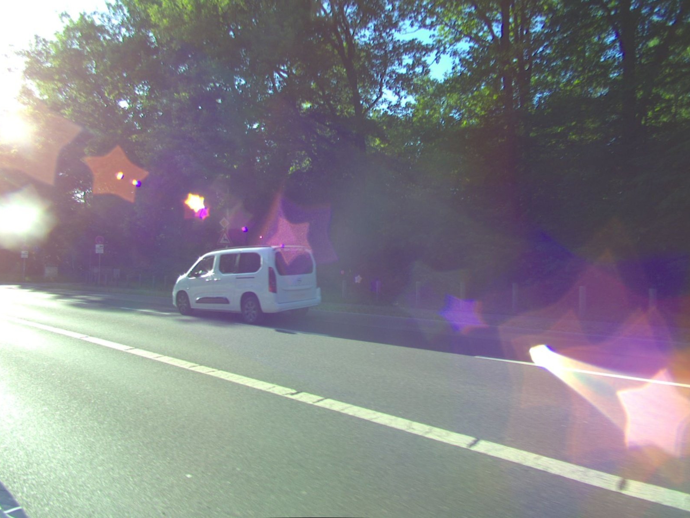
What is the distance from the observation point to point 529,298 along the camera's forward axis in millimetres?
14960

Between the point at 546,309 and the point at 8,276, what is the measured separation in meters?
60.7

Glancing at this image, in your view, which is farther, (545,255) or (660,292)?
(545,255)

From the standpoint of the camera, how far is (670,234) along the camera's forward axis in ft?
40.5

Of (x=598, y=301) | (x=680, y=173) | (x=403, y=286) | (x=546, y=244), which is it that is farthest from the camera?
(x=403, y=286)

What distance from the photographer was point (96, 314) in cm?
1274

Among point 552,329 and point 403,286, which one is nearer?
point 552,329

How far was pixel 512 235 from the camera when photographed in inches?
635

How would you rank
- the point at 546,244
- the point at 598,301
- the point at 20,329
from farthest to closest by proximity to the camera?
the point at 546,244 → the point at 598,301 → the point at 20,329

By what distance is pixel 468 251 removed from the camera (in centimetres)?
1674

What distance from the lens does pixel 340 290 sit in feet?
30.9

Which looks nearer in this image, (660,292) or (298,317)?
(298,317)

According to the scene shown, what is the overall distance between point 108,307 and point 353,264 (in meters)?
9.98

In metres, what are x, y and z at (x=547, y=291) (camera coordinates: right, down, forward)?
(6.55, 1.01, 14.38)

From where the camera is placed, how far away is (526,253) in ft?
50.2

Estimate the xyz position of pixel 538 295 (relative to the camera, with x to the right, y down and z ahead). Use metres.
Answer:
(6.47, 1.19, 14.85)

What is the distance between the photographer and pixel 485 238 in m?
15.8

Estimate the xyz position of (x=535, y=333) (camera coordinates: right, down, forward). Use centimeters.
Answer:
(359, 138, 840)

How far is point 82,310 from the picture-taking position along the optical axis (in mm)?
13781

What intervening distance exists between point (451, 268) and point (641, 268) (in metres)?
7.88

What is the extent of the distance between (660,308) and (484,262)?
4.98m

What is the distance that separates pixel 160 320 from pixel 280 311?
3758mm

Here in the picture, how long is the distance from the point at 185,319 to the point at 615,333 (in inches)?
382
